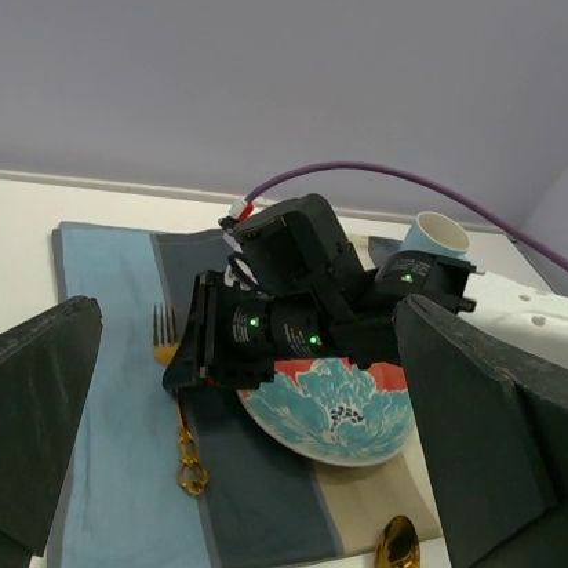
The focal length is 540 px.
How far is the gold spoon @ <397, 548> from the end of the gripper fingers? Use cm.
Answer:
about 40.7 centimeters
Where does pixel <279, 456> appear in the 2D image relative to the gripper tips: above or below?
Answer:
below
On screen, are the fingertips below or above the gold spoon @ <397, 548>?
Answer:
above
